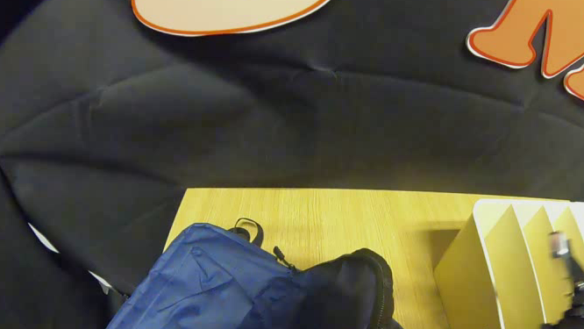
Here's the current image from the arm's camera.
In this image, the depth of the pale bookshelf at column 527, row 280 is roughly 27 cm.
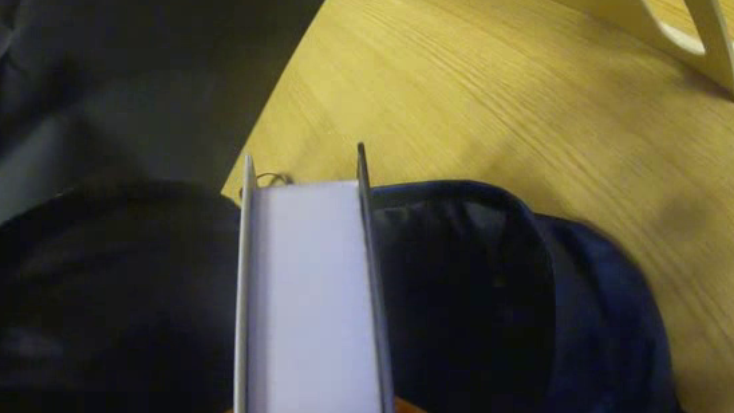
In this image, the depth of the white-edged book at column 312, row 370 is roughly 11 cm.
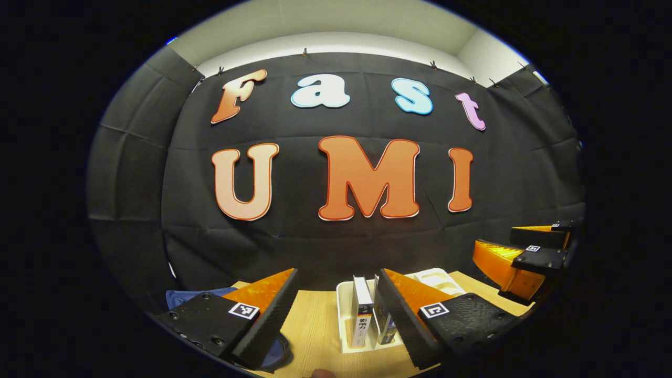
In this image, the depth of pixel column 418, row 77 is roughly 43 cm.
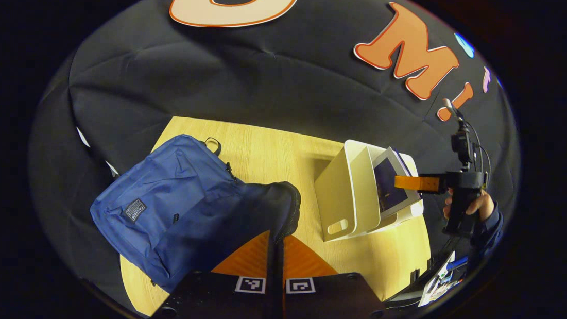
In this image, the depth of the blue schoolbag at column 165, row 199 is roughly 25 cm.
